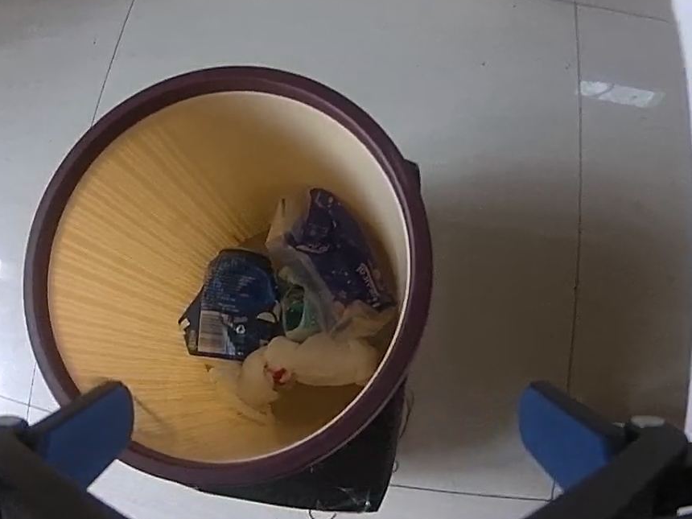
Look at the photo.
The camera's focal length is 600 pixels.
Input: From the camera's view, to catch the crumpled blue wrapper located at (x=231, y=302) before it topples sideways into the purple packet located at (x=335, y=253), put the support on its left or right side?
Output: right
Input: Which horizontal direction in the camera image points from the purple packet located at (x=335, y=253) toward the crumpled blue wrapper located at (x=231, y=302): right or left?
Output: left
